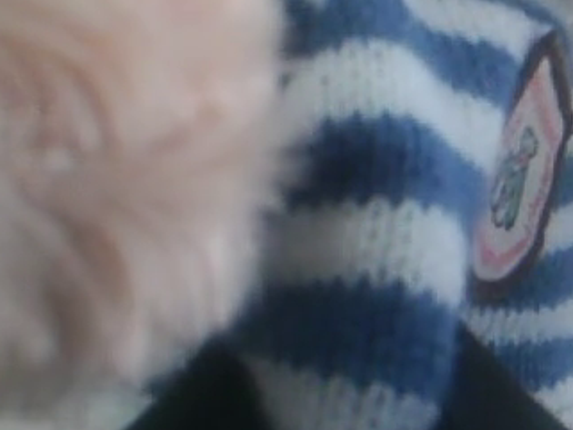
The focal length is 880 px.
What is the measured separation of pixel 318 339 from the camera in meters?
0.084

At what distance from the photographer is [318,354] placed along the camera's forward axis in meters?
0.084

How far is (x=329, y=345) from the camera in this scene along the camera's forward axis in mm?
84

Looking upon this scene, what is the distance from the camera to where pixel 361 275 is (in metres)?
0.084

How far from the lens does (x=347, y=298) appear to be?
3.31 inches

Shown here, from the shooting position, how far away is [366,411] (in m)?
0.083

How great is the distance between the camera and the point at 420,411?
0.082 m

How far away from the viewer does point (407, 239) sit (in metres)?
0.085
